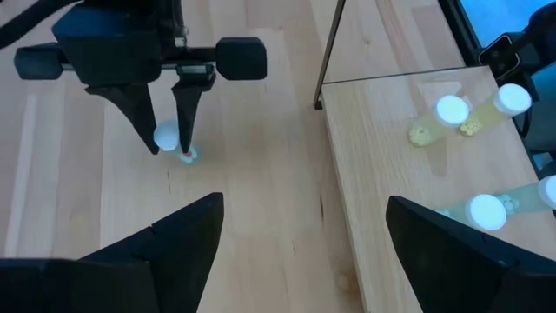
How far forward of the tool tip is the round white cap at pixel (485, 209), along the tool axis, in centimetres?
8.5 cm

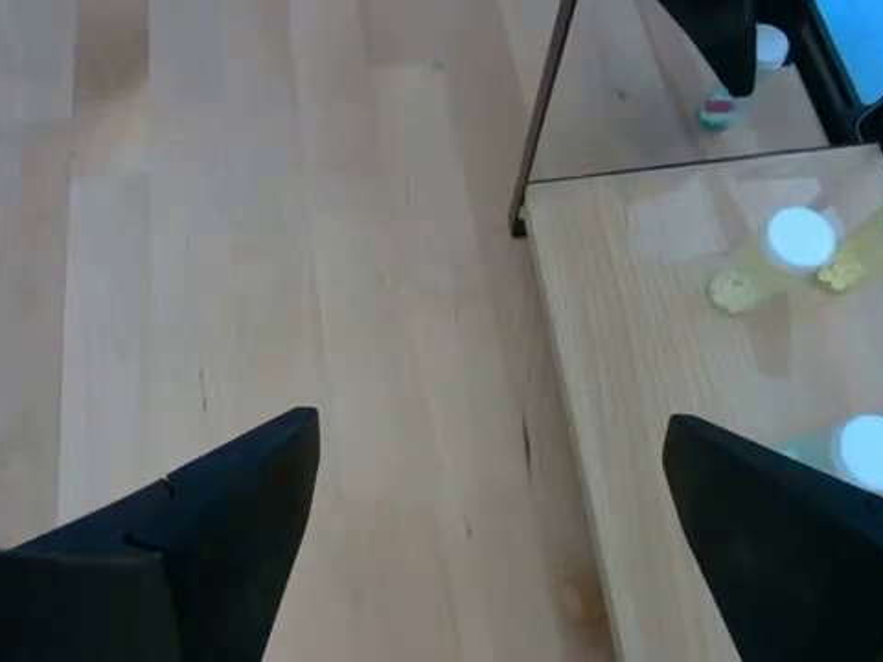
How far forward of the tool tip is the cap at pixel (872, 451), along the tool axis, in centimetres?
8.4 cm

